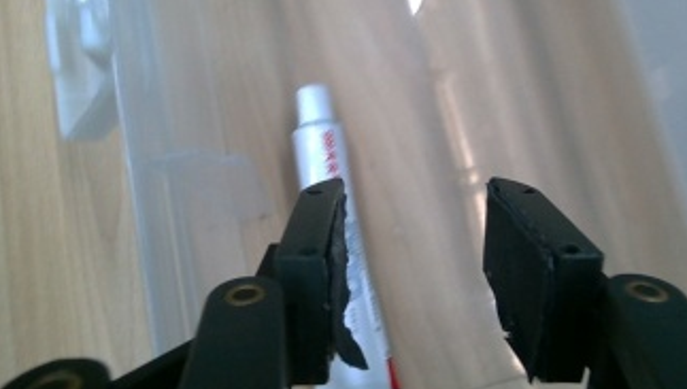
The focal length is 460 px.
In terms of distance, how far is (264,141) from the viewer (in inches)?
8.10

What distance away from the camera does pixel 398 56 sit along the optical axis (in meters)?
0.216

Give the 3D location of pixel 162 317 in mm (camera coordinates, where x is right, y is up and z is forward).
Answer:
(-72, -49, 191)

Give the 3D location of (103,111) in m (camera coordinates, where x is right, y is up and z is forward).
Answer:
(-0.066, 0.023, 0.133)

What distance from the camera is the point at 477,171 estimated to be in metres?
0.209

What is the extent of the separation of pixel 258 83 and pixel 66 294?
0.115 m

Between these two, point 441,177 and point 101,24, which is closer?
point 101,24

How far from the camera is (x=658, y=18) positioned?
22.7cm

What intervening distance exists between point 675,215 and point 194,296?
222 millimetres

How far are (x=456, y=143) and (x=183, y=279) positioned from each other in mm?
131

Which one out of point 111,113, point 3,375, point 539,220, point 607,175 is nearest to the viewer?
point 539,220

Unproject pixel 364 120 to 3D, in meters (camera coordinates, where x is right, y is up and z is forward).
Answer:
(0.010, 0.034, 0.210)

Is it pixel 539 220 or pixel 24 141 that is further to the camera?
pixel 24 141

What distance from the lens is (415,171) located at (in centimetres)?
20.7

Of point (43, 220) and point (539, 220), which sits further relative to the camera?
point (43, 220)

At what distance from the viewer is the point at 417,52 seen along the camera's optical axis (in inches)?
8.53

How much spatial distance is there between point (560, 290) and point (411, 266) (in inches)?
5.14

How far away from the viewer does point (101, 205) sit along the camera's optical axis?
0.198 metres

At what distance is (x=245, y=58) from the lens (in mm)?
212

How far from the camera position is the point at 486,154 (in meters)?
0.210

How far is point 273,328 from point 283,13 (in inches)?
7.30

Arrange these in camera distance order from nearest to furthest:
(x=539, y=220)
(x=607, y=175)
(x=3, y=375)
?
(x=539, y=220) < (x=3, y=375) < (x=607, y=175)

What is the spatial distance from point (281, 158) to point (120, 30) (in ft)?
0.328
